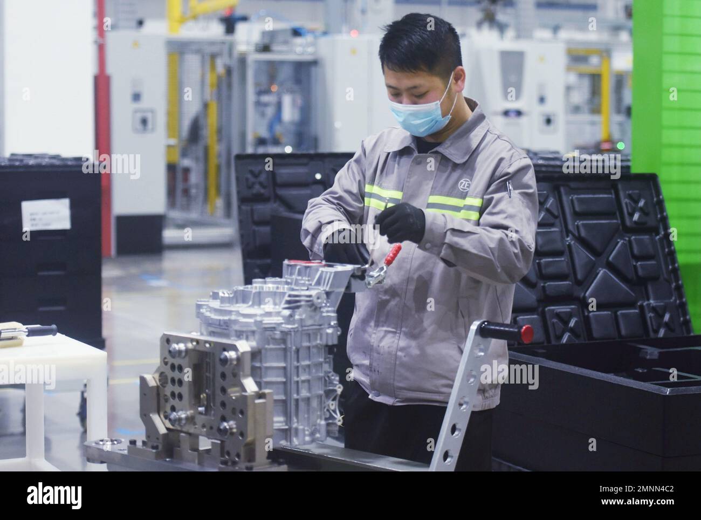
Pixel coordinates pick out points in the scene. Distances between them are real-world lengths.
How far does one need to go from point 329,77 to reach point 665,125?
22.7 ft

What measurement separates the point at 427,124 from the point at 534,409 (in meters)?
1.41

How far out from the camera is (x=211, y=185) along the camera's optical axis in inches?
502

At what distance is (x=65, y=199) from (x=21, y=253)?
319 mm

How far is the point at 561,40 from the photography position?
37.8ft

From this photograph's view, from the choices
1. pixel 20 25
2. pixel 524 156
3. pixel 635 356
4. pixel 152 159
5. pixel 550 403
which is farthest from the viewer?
pixel 152 159

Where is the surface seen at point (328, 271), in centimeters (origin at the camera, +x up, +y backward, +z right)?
(-2, -192, -4)

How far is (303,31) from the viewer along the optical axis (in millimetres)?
11156

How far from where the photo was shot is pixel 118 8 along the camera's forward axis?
11516 mm

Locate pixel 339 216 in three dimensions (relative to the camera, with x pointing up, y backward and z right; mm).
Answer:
(94, -2164, -22)

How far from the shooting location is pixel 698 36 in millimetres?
4402

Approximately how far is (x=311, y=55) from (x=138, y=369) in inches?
239

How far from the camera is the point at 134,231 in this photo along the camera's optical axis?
10.9 m

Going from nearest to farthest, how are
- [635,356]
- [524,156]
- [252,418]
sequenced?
[252,418], [524,156], [635,356]

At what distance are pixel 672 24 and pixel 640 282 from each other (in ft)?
3.71

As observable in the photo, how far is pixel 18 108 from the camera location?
7.04 m

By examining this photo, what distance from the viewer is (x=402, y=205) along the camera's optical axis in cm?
188

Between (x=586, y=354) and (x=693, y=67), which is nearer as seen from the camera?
(x=586, y=354)

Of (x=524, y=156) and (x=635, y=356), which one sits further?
(x=635, y=356)

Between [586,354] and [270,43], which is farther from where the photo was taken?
[270,43]

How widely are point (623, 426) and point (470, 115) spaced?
117 centimetres

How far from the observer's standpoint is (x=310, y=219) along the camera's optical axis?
2154mm

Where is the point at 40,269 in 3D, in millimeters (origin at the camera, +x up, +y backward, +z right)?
(-46, -4680, -1431)
